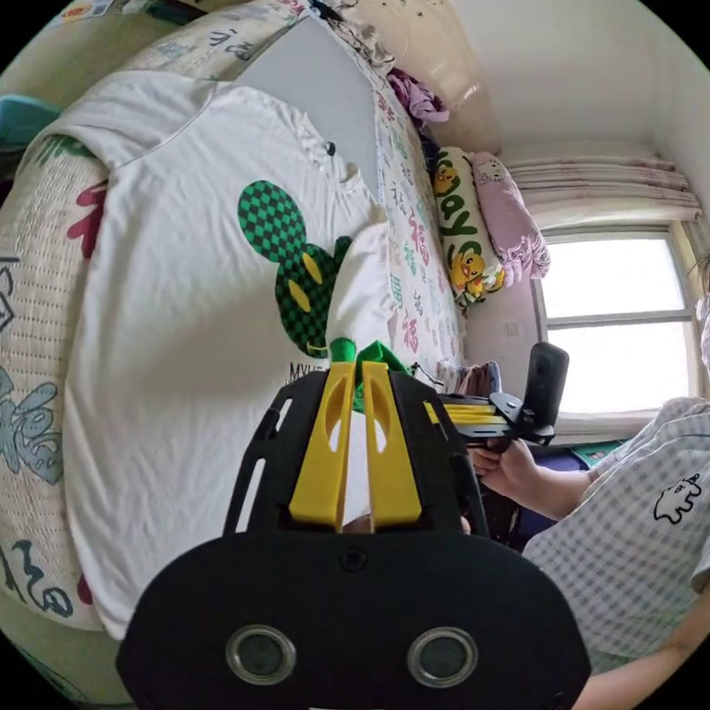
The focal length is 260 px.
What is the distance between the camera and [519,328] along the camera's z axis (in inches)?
61.88

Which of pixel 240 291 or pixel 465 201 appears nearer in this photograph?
pixel 240 291

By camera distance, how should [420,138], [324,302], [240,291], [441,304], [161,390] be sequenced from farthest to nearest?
[420,138], [441,304], [324,302], [240,291], [161,390]

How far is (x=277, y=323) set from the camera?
30.1 cm

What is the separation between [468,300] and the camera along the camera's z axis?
150.4cm

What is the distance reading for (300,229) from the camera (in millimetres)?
347

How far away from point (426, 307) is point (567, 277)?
1.70 metres

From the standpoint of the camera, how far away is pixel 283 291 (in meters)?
0.32

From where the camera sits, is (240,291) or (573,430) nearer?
(240,291)

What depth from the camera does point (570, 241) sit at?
61.18 inches

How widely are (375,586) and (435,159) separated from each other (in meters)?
1.94

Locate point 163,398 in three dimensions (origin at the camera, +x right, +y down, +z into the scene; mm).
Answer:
(-163, 36, 181)

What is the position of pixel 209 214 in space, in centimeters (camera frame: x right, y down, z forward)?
(-15.6, -15.0, 22.4)

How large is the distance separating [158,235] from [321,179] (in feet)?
1.05

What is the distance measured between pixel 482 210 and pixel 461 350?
873mm

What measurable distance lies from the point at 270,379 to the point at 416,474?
0.24 m

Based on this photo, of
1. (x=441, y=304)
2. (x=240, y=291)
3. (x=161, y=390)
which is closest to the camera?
(x=161, y=390)

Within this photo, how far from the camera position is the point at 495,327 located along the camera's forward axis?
166.6 cm

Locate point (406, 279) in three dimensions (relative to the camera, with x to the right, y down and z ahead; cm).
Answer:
(15.4, -22.7, 73.8)

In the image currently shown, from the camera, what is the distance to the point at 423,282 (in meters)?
0.88

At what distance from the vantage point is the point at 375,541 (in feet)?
0.16

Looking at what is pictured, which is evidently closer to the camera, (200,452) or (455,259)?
(200,452)

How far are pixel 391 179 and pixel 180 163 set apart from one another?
0.76m
